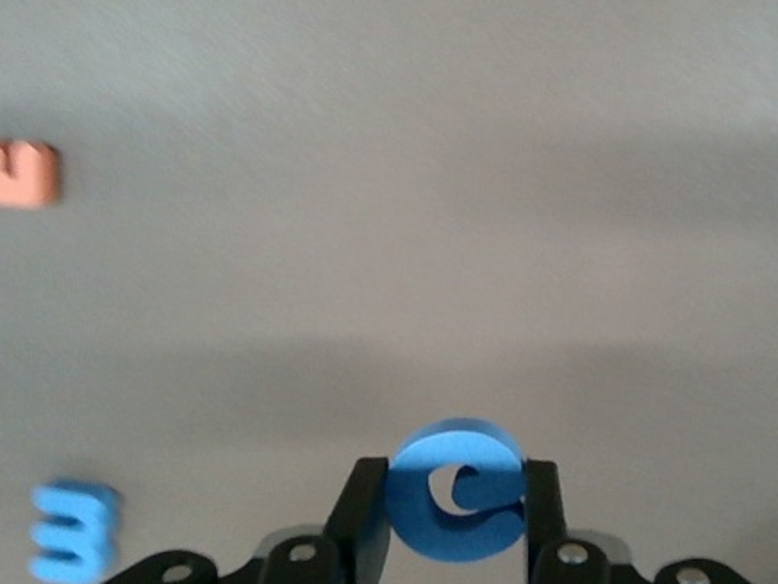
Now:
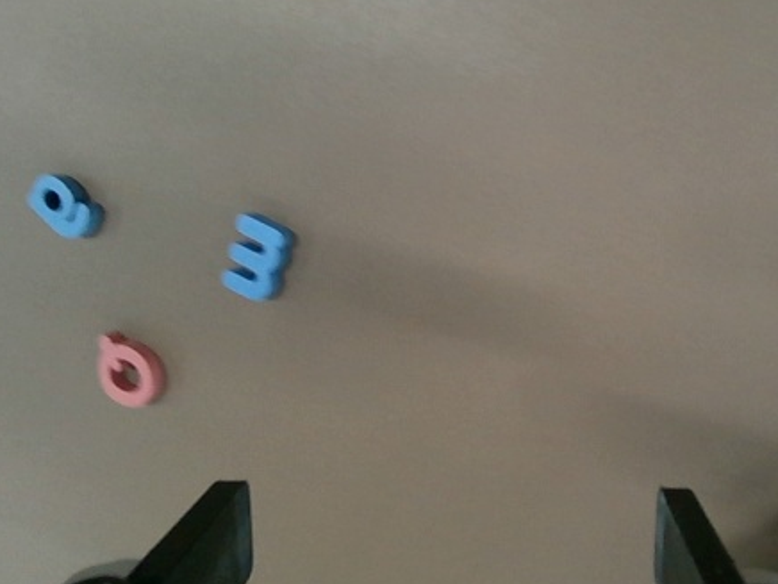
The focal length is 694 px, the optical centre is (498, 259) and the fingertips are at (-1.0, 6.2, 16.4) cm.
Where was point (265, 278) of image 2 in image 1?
[91, 555]
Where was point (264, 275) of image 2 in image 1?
[90, 553]
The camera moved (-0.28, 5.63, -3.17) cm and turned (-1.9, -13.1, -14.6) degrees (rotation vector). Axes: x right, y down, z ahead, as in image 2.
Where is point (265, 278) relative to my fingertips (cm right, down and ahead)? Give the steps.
Match in image 1: (91, 555)
Lens distortion: small
Without the rotation = (91, 555) rotated by (1.9, 13.1, 14.6) degrees = (234, 419)
Disparity in y = 419 - 278 = 141 px
Pixels from centre = 419 - 259 = 160 px
Depth = (focal length × move down - pixels from centre × move ahead) / disparity = (694 × 5.63 - 160 × (-3.17)) / 141 = (3907.22 - (-507.2)) / 141 = 4414.42 / 141 = 31.3 cm
Right of the camera = (x - centre x) × depth / focal length = (265 - 498) × 31.3 / 694 = -10.5 cm
Down from the camera = (y - centre y) × depth / focal length = (278 - 259) × 31.3 / 694 = 0.9 cm
From the fingertips = (right, down, depth) - fingertips = (-10.5, 0.9, 31.3) - (-1.0, 6.2, 16.4) = (-9.5, -5.3, 14.9) cm
If I closed now, would that point be between the fingertips? no
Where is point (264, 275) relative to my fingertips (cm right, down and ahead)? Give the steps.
Match in image 1: (90, 553)
Lens distortion: small
Without the rotation = (90, 553) rotated by (1.9, 13.1, 14.6) degrees = (234, 417)
Disparity in y = 417 - 275 = 142 px
Pixels from centre = 417 - 259 = 158 px
Depth = (focal length × move down - pixels from centre × move ahead) / disparity = (694 × 5.63 - 158 × (-3.17)) / 142 = (3907.22 - (-500.86)) / 142 = 4408.08 / 142 = 31.0 cm
Right of the camera = (x - centre x) × depth / focal length = (264 - 498) × 31.0 / 694 = -10.5 cm
Down from the camera = (y - centre y) × depth / focal length = (275 - 259) × 31.0 / 694 = 0.7 cm
From the fingertips = (right, down, depth) - fingertips = (-10.5, 0.7, 31.0) - (-1.0, 6.2, 16.4) = (-9.5, -5.5, 14.6) cm
If I closed now, would that point be between the fingertips? no
